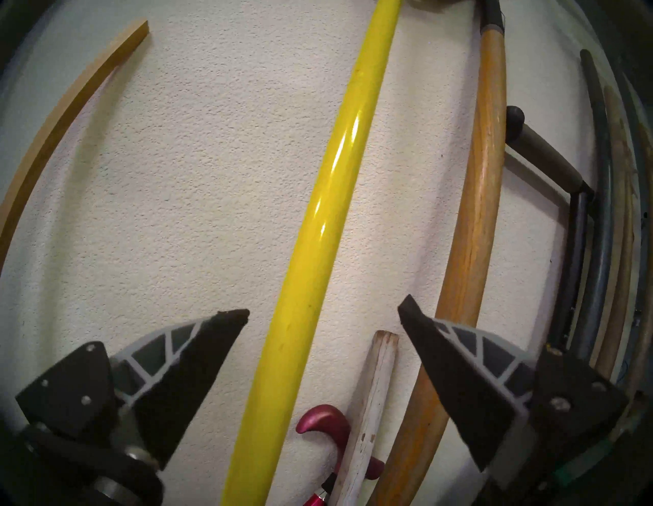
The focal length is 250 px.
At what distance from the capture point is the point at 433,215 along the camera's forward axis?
27.7 centimetres

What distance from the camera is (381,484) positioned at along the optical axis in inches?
6.69

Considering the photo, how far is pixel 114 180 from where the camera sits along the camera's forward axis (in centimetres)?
21.8

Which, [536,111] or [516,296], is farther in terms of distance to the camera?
[536,111]

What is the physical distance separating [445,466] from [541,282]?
0.28m

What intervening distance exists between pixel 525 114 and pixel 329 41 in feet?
1.00

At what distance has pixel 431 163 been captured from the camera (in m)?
0.28

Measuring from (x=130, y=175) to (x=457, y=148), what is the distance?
0.36 meters

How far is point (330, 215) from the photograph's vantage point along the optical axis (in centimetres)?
10.9

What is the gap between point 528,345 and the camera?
29.3cm

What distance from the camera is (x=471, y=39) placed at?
0.31 meters

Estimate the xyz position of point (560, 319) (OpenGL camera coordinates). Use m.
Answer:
(0.301, -0.090, -0.259)

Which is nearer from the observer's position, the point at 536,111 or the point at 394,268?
the point at 394,268

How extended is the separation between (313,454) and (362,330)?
14.4 centimetres

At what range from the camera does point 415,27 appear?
0.952 feet

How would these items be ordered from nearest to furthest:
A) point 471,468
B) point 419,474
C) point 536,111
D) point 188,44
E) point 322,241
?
1. point 322,241
2. point 419,474
3. point 188,44
4. point 471,468
5. point 536,111

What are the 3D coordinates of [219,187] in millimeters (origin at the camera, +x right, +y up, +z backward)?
(-101, 60, -237)

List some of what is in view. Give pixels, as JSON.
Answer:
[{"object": "pole", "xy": [338, 169]}]
